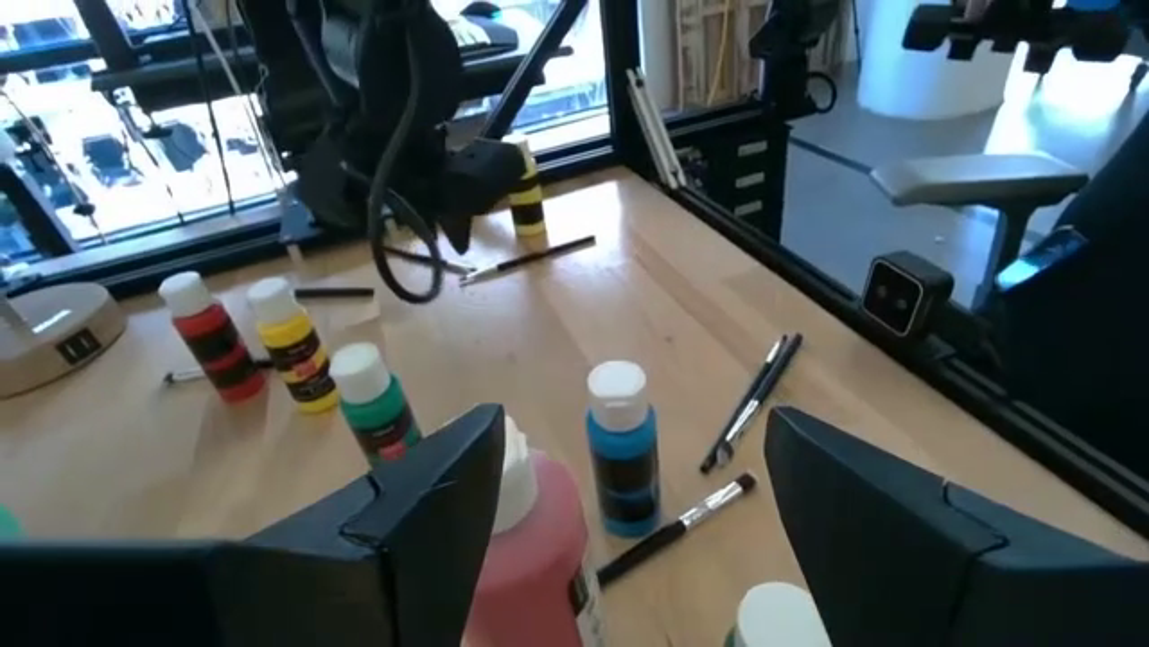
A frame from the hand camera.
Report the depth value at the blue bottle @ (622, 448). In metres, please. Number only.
0.273
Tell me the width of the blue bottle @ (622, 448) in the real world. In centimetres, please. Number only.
3.3
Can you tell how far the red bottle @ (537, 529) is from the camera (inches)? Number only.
6.2
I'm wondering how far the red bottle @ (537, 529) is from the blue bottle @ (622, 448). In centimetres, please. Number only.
11.9
